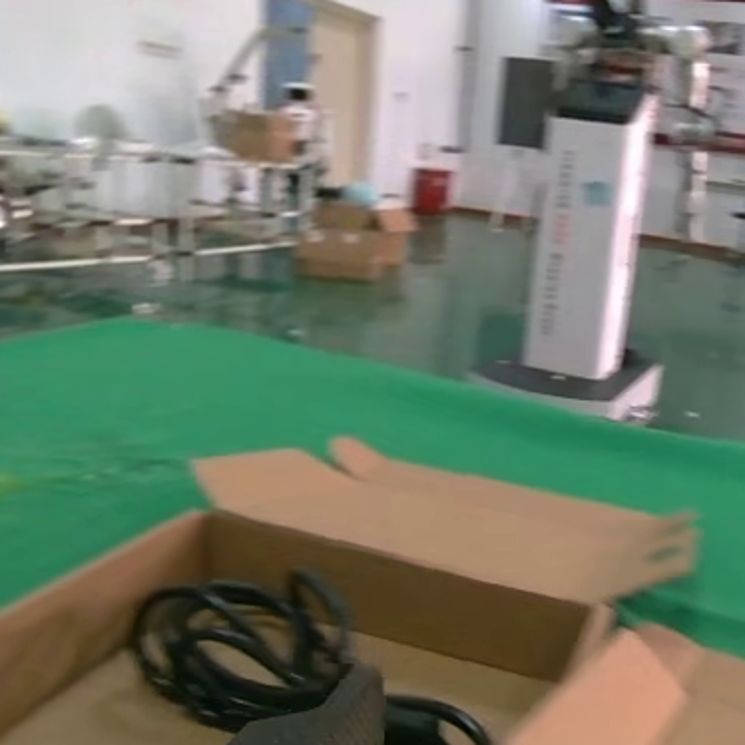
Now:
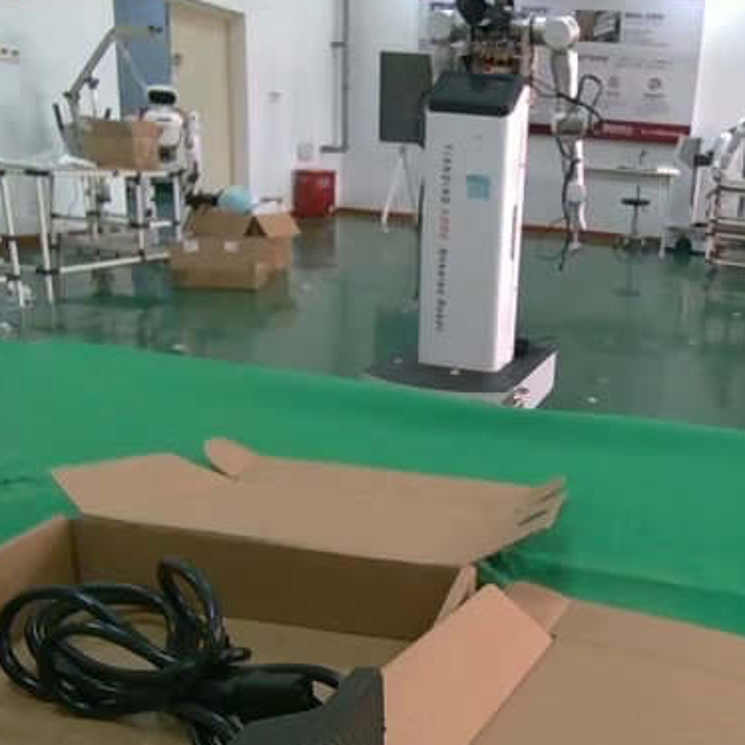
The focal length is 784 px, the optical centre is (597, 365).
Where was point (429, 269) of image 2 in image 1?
[540, 273]
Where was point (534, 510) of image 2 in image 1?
[663, 545]
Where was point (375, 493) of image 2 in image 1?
[496, 508]
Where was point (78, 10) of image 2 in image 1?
[231, 12]
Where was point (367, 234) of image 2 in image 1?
[478, 233]
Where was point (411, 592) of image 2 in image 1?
[537, 622]
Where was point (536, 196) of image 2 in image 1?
[650, 205]
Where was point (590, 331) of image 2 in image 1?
[693, 345]
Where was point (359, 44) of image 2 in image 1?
[485, 49]
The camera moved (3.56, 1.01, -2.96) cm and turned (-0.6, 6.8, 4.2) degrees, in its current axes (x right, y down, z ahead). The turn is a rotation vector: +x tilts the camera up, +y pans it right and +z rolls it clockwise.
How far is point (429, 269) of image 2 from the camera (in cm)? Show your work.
Match in image 1: (540, 273)
Lens distortion: small
Without the rotation = (540, 273) rotated by (0.6, -6.8, -4.2) degrees = (438, 271)
Parallax in x = 438 - 429 = 9 px, too small to triangulate
Estimated depth ≈ 254.5 cm
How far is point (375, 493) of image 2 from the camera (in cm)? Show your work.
Match in image 1: (496, 508)
Lens distortion: small
Without the rotation = (496, 508) rotated by (0.6, -6.8, -4.2) degrees = (411, 513)
Parallax in x = 411 - 375 = 36 px
Pixels from centre = 411 - 597 = -186 px
Depth = (focal length × move right - pixels from centre × move ahead) / parallax = (784 × 3.56 - (-186) × (-2.96)) / 36 = (2791.04 - 550.56) / 36 = 2240.48 / 36 = 62.2 cm
